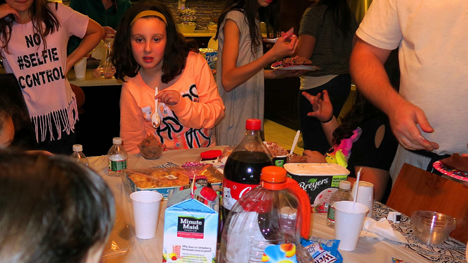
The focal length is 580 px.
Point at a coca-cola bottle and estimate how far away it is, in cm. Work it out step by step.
Position in the image: (245, 165)
Endpoints: (225, 218), (260, 120)
Apparent size = sqrt((260 - 225)**2 + (218 - 120)**2) = 104 px
Actual size ~ 21.2 cm
Depth = focal length * actual size / apparent size = 580 * 21.2 / 104 = 118.2 cm
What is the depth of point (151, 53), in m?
1.908
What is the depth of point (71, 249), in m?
0.638
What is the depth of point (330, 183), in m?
1.344
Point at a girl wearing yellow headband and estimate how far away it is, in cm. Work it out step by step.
Position in the image: (162, 84)
Endpoints: (136, 5), (185, 147)
Apparent size = sqrt((185 - 136)**2 + (147 - 5)**2) = 150 px
Actual size ~ 51.3 cm
Depth = focal length * actual size / apparent size = 580 * 51.3 / 150 = 198.4 cm
